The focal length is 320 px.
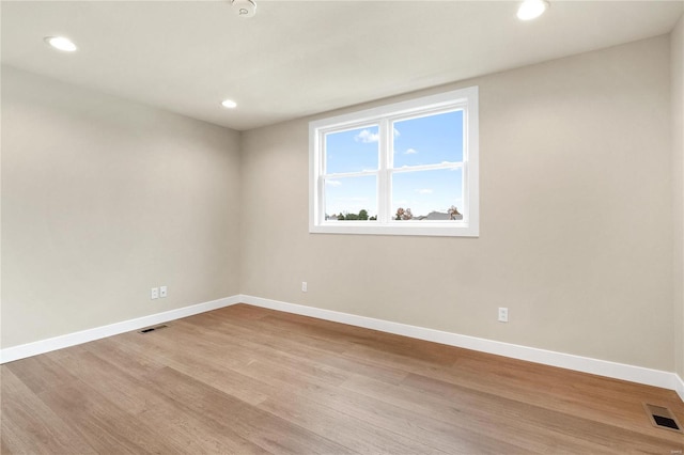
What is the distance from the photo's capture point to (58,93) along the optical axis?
300 cm

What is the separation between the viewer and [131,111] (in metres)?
3.54

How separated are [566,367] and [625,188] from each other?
4.86 feet

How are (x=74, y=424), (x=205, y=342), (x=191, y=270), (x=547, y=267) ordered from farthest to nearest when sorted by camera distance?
(x=191, y=270) → (x=205, y=342) → (x=547, y=267) → (x=74, y=424)

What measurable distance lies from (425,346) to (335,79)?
2.71 m

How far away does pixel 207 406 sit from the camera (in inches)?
80.7

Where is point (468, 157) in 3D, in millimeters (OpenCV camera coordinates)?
(1216, -672, 3025)

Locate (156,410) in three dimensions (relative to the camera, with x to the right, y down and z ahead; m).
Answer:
(-1.18, 1.16, 2.00)

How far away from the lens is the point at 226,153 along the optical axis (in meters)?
4.61

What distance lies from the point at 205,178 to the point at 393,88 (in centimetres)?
275

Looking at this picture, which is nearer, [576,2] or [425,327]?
[576,2]

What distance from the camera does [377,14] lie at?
6.72 ft

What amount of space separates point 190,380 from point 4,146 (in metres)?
2.56

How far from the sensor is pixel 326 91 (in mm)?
3277

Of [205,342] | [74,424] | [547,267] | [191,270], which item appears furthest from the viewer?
[191,270]

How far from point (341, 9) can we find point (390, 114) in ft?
5.21

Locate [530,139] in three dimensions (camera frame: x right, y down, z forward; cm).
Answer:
(163, -76, 273)

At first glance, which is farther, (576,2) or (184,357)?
(184,357)

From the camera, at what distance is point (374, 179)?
3699 millimetres

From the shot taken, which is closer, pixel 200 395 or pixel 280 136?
pixel 200 395

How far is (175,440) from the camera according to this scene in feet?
5.67

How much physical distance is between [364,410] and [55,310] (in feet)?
9.99

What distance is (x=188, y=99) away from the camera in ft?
11.5
